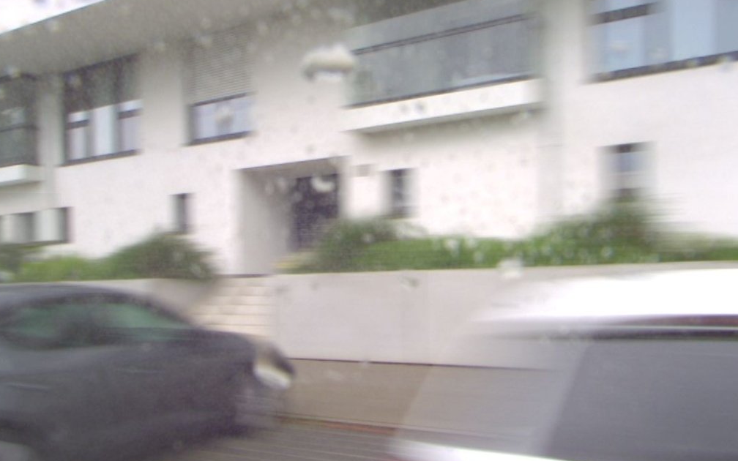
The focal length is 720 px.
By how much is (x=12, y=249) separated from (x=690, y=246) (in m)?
13.9

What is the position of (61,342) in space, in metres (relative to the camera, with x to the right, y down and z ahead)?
(-2.11, 0.74, 4.80)

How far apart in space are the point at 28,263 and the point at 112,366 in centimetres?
1159

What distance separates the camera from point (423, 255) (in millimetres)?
10681

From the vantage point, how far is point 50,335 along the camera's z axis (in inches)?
187

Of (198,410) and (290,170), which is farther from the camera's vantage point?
(290,170)

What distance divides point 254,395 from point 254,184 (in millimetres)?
9840

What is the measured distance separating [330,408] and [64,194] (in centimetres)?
1347

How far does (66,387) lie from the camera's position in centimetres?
460

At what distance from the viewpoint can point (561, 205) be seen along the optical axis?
39.0ft

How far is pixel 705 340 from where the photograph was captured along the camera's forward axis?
1.88 m

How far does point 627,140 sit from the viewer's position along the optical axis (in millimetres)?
11451

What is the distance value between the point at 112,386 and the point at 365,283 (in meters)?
6.11

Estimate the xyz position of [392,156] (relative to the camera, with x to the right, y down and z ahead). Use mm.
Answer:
(416, -1296, 13488)

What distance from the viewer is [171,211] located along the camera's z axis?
16.3 meters

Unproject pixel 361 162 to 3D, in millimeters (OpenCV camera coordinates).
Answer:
(-153, -1230, 13790)

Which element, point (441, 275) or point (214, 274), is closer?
point (441, 275)

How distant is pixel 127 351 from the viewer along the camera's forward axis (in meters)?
5.07

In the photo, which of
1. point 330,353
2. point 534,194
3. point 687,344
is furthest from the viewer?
point 534,194

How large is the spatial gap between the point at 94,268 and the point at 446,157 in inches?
285

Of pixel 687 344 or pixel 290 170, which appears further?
pixel 290 170

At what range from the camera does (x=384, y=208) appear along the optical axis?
1354 centimetres

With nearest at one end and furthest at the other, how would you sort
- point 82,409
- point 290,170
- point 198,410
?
point 82,409 → point 198,410 → point 290,170
